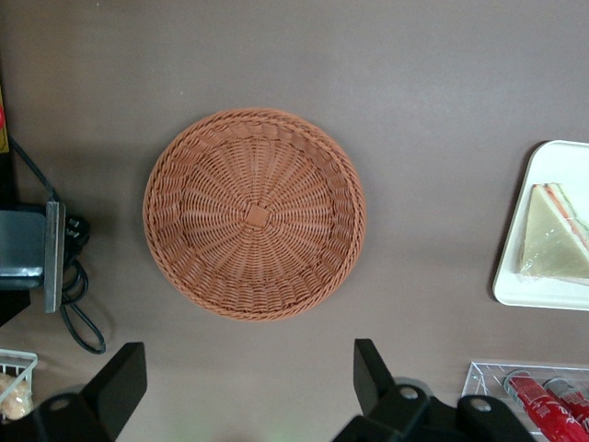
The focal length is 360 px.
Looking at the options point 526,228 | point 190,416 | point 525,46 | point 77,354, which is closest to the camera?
point 525,46

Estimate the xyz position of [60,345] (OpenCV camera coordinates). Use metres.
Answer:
(-0.385, 0.195, 0.576)

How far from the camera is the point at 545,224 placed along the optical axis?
20.48 inches

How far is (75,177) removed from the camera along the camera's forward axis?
1.633 feet

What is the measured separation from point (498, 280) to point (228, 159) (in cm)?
45.9

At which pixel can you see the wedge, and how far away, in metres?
(554, 236), 0.506 metres

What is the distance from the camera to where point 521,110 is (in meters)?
0.50

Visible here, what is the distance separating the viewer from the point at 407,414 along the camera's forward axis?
9.5cm

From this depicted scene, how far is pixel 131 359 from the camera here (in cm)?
13.0

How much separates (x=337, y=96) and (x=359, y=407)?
1.746ft

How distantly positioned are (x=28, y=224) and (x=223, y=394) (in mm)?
402

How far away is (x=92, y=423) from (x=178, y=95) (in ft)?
1.50

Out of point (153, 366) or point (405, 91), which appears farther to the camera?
point (153, 366)

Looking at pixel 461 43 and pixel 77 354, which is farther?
pixel 77 354

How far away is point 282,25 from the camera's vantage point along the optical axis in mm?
453

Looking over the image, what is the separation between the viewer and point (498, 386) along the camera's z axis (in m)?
0.64

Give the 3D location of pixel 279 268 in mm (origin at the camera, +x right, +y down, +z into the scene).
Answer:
(-27, 64, 536)

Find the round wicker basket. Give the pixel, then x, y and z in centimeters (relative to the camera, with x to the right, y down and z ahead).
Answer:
(254, 213), at (-6.0, -1.8, 50.7)

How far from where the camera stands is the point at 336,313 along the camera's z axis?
58.2cm
